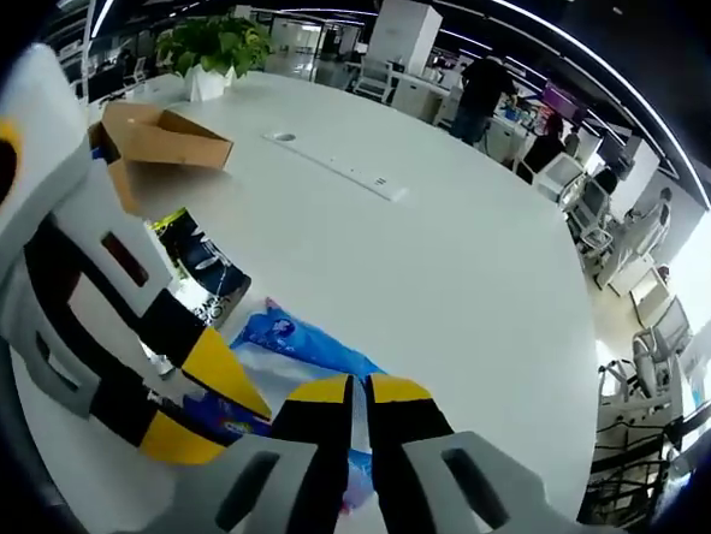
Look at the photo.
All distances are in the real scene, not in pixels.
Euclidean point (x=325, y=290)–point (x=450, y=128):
281.6 centimetres
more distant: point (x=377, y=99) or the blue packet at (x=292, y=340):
Point (x=377, y=99)
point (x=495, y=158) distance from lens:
227.9 centimetres
